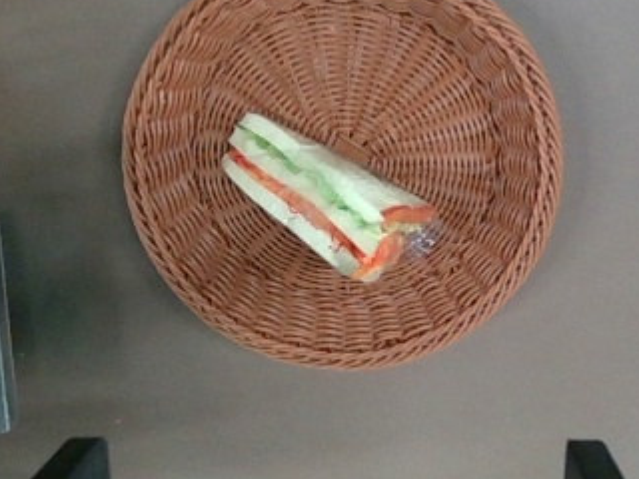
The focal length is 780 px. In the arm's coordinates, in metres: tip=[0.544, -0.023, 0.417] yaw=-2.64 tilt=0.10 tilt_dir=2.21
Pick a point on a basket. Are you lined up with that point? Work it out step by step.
Basket: pixel (458, 72)
Where the gripper would land: (372, 130)
Error right in the image ≈ 0.061 m
Error up in the image ≈ 0.040 m
Image right, in the arm's axes = (cos(yaw), sin(yaw)) = (cos(-2.64), sin(-2.64)) = (-0.877, -0.481)
Image up, in the arm's axes = (-sin(yaw), cos(yaw)) = (0.481, -0.877)
Move = error right × image right + error up × image up = 0.061 × (-0.877, -0.481) + 0.040 × (0.481, -0.877) = (-0.034, -0.064) m
Target = tip + move = (0.544, -0.023) + (-0.034, -0.064) = (0.510, -0.087) m
Length of the move = √((-0.034)² + (-0.064)²) = 0.072 m
Lined up (within 0.02 m)? 0.072 ≥ 0.02, so no
